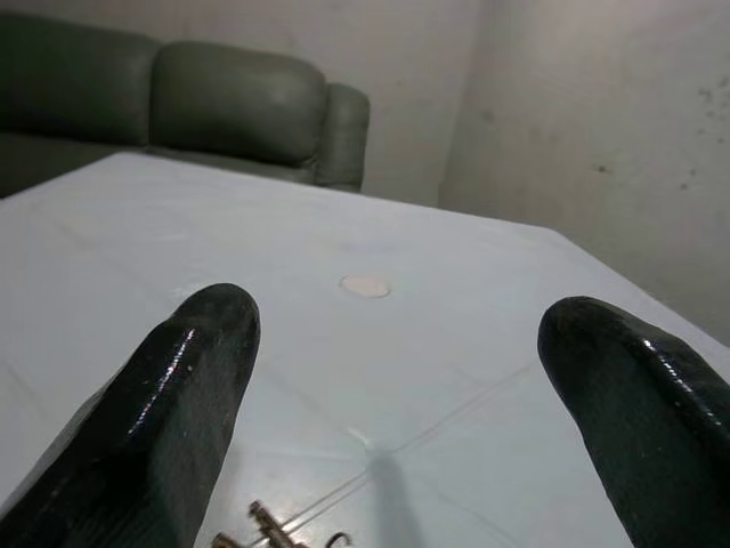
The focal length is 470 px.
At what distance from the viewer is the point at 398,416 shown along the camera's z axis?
11.28 inches

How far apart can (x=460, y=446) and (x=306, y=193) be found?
670mm

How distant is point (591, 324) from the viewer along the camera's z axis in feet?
0.281

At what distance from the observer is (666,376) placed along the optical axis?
6.8 centimetres

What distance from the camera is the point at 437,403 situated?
0.307 metres

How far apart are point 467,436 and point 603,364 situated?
21.9cm

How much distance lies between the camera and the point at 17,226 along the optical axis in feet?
1.420

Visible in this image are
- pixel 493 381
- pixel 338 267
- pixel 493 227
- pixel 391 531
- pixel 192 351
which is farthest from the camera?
pixel 493 227

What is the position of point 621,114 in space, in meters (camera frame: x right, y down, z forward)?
(0.470, -0.290, 0.866)

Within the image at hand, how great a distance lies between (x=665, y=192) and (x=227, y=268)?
2.423 ft

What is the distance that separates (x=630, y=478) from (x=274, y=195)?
824mm

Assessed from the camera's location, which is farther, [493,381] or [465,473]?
[493,381]

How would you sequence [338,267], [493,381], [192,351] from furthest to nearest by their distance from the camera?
[338,267] > [493,381] > [192,351]

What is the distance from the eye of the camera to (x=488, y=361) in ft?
1.215

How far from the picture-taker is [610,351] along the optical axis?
0.079 metres

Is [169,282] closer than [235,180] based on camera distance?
Yes

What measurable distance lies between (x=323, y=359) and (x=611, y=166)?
30.47 inches

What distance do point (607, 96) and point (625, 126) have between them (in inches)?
3.33

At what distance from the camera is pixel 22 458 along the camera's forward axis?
0.209m

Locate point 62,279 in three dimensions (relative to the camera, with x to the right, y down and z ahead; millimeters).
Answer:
(-242, 8, 361)

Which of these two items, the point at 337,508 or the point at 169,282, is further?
the point at 169,282

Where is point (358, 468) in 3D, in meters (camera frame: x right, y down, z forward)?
(-0.006, 0.104, 0.242)

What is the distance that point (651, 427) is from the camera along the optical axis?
6.8 centimetres
